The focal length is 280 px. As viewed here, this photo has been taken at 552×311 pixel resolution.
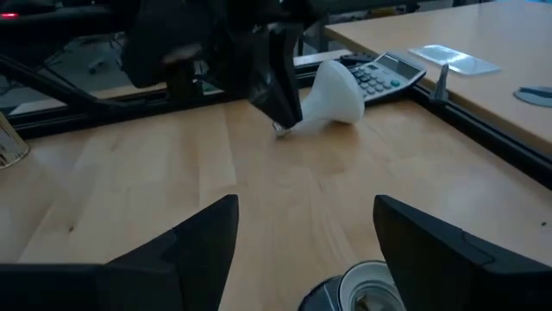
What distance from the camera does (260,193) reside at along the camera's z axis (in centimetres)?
30.5

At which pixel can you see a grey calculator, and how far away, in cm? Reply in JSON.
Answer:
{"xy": [379, 73], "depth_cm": 47.5}

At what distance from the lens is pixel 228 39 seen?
0.647ft

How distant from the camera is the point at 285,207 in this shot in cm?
28.5

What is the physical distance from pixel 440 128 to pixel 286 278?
11.56 inches

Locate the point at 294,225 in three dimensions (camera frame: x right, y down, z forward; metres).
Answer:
(0.014, 0.065, 0.265)

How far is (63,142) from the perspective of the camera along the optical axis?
0.43 meters

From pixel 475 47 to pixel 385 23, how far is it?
12.45 inches

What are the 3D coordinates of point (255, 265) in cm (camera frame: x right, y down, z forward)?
(-2.0, 9.1, 23.4)

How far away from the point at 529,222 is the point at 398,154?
136 millimetres

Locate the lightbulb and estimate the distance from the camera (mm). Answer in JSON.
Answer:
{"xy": [332, 98], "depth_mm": 368}

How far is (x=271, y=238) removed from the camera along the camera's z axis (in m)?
0.26

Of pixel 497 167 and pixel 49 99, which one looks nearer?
pixel 497 167

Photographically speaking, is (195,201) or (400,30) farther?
(400,30)

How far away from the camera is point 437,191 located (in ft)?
0.94

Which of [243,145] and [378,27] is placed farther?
[378,27]

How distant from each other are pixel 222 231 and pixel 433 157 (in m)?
0.31

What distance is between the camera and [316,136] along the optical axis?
385 mm

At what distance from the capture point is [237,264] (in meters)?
0.24
